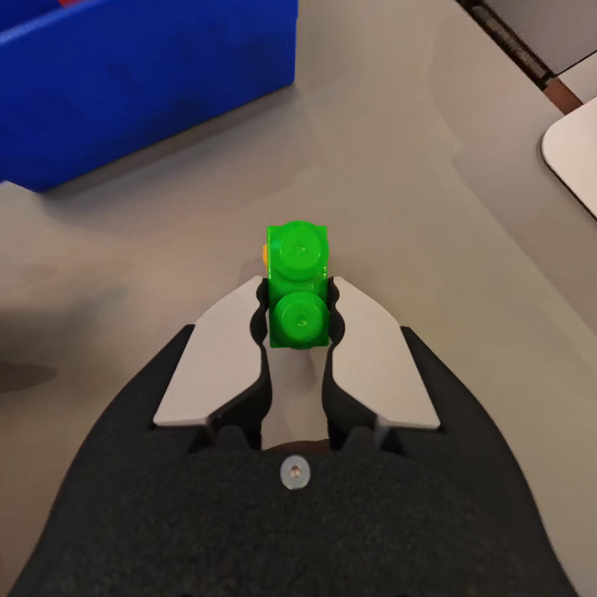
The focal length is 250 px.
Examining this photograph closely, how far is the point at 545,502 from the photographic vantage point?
17.6cm

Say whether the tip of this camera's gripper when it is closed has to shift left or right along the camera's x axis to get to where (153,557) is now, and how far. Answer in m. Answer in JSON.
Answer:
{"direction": "left", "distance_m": 0.022}

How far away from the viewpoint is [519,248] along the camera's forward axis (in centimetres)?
20.5

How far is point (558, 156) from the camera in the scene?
0.210 m

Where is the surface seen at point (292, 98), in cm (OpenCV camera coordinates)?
(-0.6, -19.0, 23.7)

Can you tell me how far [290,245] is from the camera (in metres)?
0.109

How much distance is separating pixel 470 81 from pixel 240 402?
328mm

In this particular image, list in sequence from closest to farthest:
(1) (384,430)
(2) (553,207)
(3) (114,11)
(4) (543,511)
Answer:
(1) (384,430) < (3) (114,11) < (4) (543,511) < (2) (553,207)

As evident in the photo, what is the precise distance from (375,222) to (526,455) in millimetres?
208

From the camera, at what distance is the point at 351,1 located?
0.817ft

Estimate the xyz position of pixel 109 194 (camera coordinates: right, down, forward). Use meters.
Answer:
(-0.176, -0.097, 0.233)

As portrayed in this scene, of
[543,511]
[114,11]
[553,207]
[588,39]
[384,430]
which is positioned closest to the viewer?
[384,430]

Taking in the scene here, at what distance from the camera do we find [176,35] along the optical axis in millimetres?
165

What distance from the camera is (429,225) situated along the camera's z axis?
213 mm

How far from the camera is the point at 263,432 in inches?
7.67

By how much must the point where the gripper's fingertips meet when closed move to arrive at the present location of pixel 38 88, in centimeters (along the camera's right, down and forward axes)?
(-16.6, -12.5, 1.7)

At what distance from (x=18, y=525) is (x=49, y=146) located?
0.296m

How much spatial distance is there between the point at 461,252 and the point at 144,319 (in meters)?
0.273

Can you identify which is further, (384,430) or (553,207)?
(553,207)

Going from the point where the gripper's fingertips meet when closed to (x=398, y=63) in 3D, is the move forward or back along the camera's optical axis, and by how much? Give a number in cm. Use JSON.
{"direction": "forward", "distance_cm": 9.3}

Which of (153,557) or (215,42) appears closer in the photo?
(153,557)

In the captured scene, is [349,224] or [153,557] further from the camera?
[349,224]

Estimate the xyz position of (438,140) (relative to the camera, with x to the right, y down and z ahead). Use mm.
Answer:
(125, -141, 223)

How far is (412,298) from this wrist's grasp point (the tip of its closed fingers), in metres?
0.112

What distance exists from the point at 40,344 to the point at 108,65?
0.222m

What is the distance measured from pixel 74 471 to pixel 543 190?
0.325m

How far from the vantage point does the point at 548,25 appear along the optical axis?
0.233 metres
